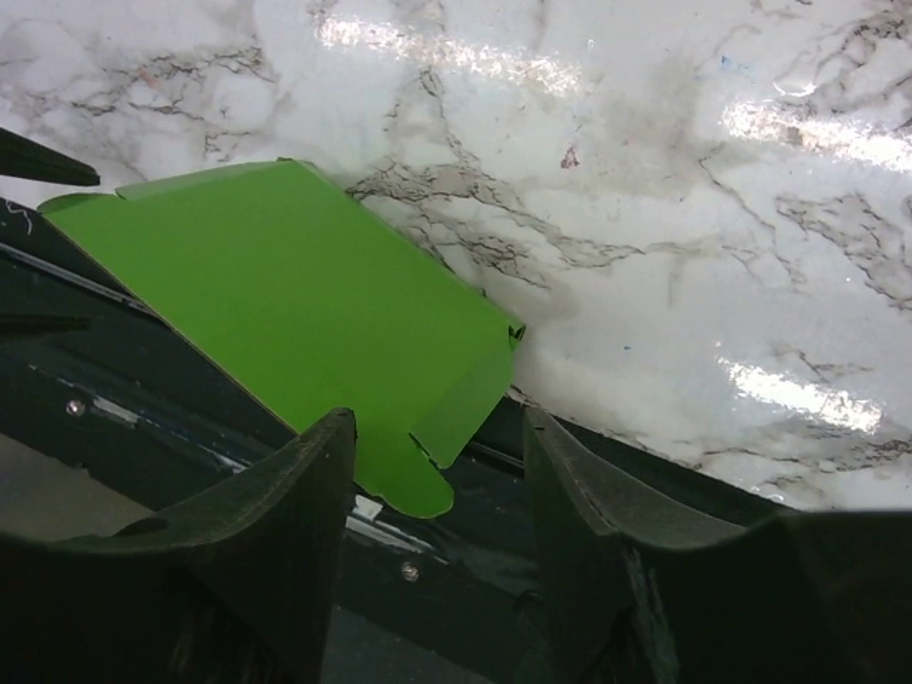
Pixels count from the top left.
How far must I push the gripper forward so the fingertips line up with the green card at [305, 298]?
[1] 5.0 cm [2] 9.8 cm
1
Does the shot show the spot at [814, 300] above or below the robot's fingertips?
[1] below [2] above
2
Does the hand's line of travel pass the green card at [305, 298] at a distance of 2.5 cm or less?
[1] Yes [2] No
2
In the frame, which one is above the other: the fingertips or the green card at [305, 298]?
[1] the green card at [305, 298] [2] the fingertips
1
